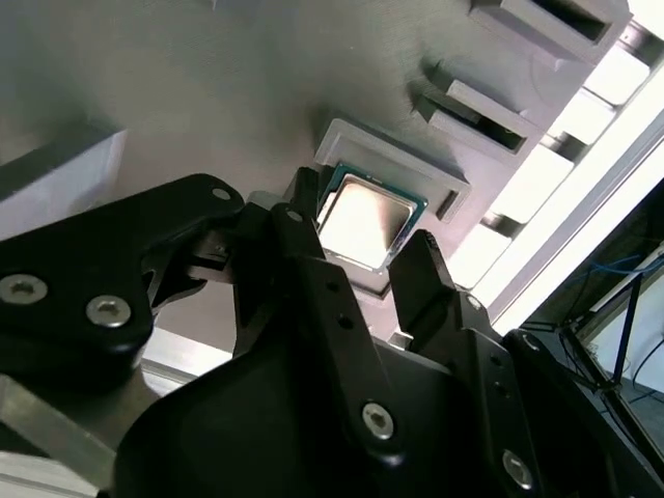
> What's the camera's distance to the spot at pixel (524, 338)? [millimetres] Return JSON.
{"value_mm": 110}
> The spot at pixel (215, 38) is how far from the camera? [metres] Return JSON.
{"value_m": 0.14}
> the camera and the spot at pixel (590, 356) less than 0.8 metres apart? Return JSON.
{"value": false}
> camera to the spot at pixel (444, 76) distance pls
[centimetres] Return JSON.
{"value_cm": 14}
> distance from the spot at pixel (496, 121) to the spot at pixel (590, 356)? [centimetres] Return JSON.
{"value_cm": 120}
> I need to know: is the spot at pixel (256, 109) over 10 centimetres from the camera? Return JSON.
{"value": true}
